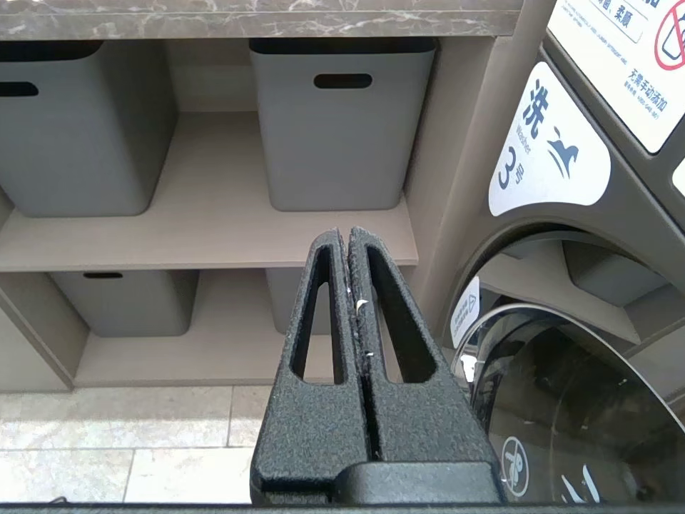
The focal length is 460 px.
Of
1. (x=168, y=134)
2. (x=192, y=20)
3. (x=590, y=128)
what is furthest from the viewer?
(x=168, y=134)

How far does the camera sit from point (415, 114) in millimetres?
684

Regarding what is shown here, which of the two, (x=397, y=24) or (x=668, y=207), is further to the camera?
(x=397, y=24)

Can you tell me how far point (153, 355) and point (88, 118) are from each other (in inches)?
24.09

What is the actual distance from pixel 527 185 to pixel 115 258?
2.063 ft

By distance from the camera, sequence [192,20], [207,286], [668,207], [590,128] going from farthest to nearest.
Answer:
[207,286], [192,20], [590,128], [668,207]

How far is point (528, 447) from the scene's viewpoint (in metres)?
0.431

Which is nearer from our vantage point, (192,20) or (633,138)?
(633,138)

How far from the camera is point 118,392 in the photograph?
1.031 m

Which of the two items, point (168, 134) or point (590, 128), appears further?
point (168, 134)

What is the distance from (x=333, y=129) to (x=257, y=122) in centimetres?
37.2

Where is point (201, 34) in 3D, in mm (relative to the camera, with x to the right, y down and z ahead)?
(-133, -209, 424)

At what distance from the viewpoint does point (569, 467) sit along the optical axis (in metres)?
0.374

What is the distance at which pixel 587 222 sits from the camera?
12.56 inches

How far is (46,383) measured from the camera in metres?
0.971

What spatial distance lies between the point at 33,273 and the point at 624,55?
3.115ft

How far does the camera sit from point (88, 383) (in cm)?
101.7

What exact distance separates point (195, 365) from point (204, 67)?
25.75 inches

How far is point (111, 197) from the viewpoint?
0.750 m

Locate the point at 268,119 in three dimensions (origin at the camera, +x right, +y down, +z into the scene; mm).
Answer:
(-108, -200, 668)

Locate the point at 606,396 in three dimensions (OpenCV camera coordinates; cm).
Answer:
(18.3, 9.7, 33.3)

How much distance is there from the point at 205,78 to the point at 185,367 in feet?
2.102

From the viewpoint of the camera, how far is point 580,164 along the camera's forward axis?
0.325m
